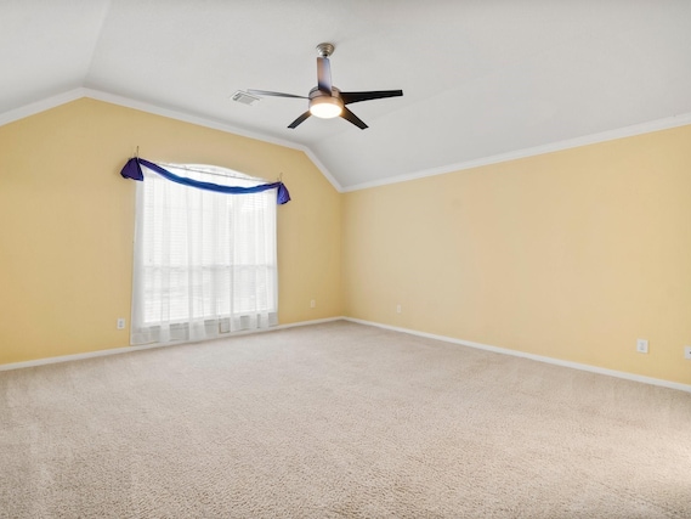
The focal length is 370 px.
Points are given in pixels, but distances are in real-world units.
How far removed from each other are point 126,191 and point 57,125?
2.84ft

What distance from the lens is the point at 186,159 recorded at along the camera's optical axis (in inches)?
185

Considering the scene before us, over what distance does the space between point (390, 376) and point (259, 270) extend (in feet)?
8.64

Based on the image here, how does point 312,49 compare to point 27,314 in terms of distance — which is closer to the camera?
point 312,49

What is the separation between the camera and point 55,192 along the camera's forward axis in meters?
3.81

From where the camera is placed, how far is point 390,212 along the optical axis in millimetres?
5648

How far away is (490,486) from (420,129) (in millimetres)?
3817

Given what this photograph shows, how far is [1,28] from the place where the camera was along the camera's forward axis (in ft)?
7.51

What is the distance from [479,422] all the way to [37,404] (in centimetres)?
328

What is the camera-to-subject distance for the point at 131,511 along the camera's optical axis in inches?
64.7

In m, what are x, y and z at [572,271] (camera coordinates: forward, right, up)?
(3.80, 2.35, -0.13)

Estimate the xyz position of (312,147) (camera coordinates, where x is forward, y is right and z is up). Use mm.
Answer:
(5839, -514, 1770)

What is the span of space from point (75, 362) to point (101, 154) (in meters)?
2.24

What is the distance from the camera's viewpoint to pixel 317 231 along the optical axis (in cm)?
608

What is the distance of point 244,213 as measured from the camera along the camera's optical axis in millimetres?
5184

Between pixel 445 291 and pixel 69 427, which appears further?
pixel 445 291

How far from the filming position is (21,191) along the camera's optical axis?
143 inches

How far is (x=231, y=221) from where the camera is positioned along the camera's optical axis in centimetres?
506

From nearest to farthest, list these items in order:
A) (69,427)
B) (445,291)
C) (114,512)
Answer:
(114,512)
(69,427)
(445,291)

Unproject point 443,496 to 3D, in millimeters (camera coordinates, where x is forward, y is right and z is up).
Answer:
(1753, 471, -1129)

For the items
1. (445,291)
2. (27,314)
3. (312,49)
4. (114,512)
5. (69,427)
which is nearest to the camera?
(114,512)

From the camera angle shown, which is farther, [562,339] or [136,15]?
[562,339]

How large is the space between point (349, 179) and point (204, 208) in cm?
238
